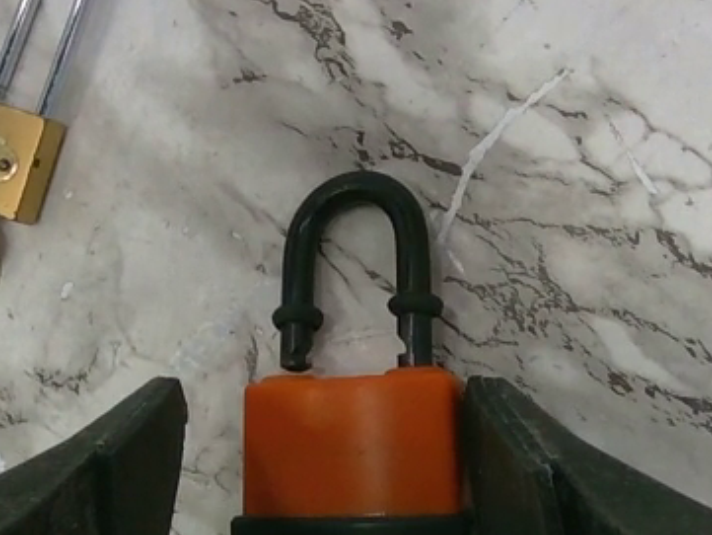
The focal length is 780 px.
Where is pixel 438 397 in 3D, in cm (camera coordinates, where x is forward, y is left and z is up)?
(13.7, -1.5, -2.3)

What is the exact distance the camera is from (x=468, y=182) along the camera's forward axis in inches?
6.25

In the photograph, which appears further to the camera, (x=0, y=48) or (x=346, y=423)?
(x=0, y=48)

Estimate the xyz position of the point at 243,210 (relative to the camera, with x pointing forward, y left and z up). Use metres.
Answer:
(0.174, 0.025, 0.013)

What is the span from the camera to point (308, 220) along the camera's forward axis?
0.163 meters

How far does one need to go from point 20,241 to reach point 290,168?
7.4cm

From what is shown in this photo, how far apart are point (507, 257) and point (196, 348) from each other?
0.235 feet

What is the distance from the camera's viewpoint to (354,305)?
0.163 metres

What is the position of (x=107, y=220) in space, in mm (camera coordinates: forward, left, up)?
(186, 59, 11)

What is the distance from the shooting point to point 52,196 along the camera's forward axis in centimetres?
19.2

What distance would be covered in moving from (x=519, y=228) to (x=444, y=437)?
0.045 m

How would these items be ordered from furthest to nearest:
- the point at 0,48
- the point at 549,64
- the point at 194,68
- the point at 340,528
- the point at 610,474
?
1. the point at 0,48
2. the point at 194,68
3. the point at 549,64
4. the point at 340,528
5. the point at 610,474

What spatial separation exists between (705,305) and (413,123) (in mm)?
68

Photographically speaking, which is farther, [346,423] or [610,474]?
[346,423]

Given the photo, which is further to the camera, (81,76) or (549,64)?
(81,76)

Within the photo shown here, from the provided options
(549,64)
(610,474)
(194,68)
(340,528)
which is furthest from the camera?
(194,68)

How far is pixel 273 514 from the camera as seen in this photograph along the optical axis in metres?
0.139

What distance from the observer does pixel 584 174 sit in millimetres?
151

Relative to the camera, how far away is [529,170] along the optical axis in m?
0.155

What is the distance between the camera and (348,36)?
0.171 meters

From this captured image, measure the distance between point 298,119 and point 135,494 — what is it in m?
0.091

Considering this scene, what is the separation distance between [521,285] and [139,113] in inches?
3.90

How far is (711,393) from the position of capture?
13.9 centimetres
